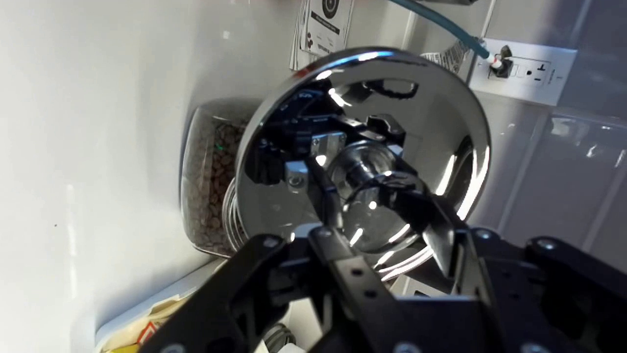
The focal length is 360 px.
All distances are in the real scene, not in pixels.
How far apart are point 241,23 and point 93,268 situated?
0.923ft

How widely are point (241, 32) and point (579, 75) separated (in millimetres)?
413

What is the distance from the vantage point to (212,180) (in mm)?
306

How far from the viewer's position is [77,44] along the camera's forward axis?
0.258 m

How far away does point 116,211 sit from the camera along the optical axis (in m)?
0.327

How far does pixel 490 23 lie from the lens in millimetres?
477

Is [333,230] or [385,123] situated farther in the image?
[385,123]

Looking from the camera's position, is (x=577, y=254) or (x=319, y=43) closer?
(x=577, y=254)

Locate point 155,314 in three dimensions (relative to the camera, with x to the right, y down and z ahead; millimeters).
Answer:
(-170, 144, 379)

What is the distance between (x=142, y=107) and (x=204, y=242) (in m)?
0.131

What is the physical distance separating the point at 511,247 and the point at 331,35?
0.466m

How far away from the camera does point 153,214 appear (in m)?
0.364

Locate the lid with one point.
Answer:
[441, 123]

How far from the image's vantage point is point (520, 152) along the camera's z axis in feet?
1.628

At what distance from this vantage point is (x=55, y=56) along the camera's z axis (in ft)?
0.815

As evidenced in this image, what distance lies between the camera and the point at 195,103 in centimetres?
36.6

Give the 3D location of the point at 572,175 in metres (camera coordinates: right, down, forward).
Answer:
(0.338, -0.003, 0.475)

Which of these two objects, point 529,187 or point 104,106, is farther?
point 529,187
